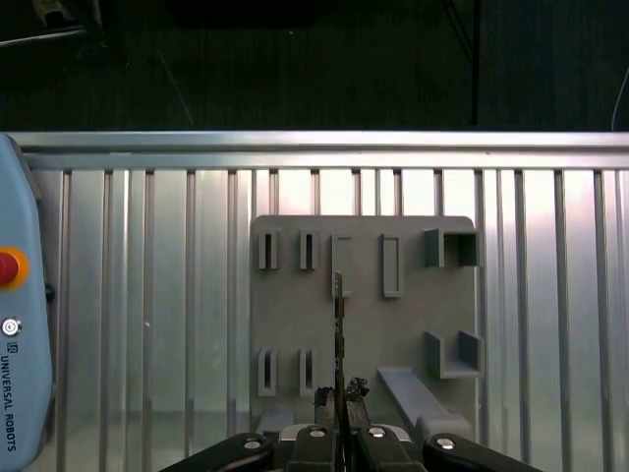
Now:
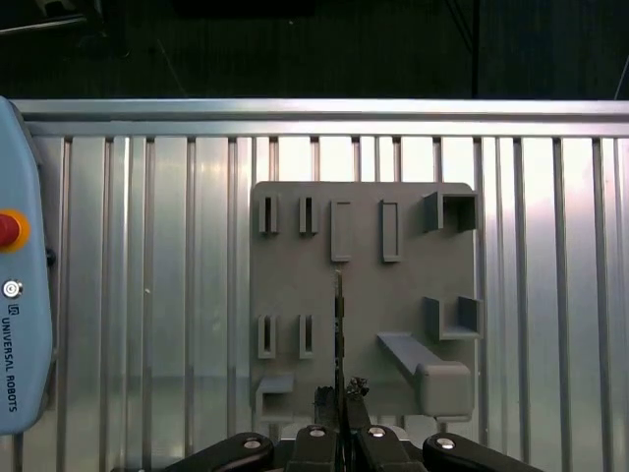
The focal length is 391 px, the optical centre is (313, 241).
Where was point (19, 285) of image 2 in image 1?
[17, 323]
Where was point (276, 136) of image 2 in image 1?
[276, 168]
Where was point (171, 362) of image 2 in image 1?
[171, 396]
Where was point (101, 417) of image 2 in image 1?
[101, 452]
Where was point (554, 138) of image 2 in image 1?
[556, 170]
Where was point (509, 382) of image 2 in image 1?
[510, 415]
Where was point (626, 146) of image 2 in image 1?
[627, 178]
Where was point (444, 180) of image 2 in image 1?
[445, 213]
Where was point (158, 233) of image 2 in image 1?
[158, 267]
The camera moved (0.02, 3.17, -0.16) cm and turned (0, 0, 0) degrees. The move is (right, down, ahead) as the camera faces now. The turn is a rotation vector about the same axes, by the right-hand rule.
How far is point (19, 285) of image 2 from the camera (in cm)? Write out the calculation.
In image 1: (17, 323)
Lens distortion: small
Corrected for the turn = (17, 323) rotated by (0, 0, 0) degrees = (17, 323)
Parallax in y = 323 - 285 = 38 px
Pixels from centre = 323 - 241 = 82 px
Depth = (focal length · move down - pixels from centre · move ahead) / parallax = (391 · 3.17 - 82 · (-0.16)) / 38 = (1239.47 - (-13.12)) / 38 = 1252.59 / 38 = 33.0 cm
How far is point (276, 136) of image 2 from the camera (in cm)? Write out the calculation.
In image 1: (276, 168)
Lens distortion: small
Corrected for the turn = (276, 168) rotated by (0, 0, 0) degrees = (276, 168)
Parallax in y = 168 - 136 = 32 px
Pixels from centre = 168 - 241 = -73 px
Depth = (focal length · move down - pixels from centre · move ahead) / parallax = (391 · 3.17 - (-73) · (-0.16)) / 32 = (1239.47 - 11.68) / 32 = 1227.79 / 32 = 38.4 cm
